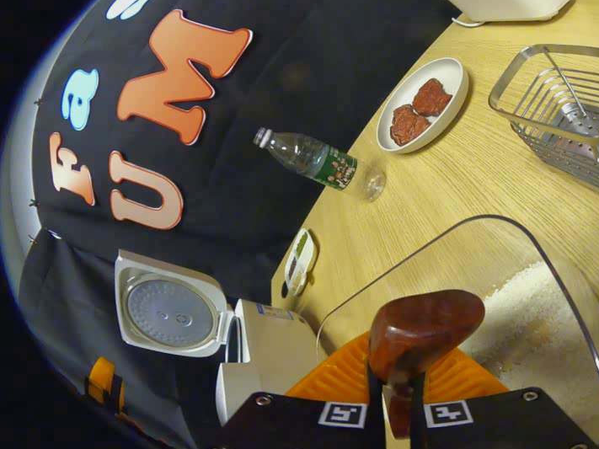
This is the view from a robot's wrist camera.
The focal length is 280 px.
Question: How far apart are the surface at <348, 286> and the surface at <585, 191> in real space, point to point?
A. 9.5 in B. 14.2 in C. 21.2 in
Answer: B. 14.2 in

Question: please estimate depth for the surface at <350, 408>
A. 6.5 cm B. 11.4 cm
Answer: A. 6.5 cm

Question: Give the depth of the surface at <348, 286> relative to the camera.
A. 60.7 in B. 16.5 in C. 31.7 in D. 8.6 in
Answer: B. 16.5 in

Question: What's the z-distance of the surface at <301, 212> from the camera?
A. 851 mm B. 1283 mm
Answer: A. 851 mm

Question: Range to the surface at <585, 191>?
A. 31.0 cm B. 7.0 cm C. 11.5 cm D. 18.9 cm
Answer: C. 11.5 cm

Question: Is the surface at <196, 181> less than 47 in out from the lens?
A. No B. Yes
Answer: B. Yes

